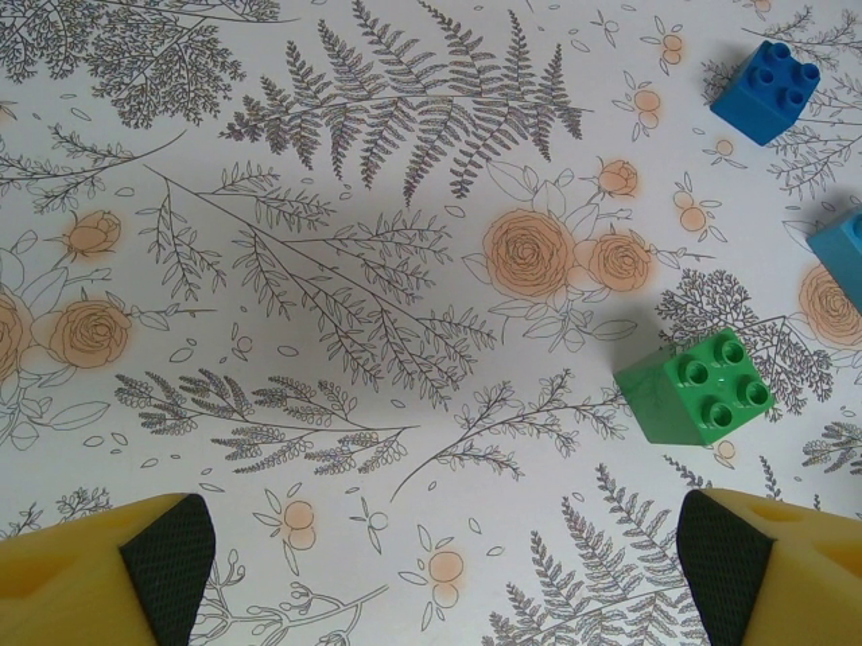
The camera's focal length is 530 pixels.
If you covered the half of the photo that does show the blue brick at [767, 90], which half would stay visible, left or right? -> left
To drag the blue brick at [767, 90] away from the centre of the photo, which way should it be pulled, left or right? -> right
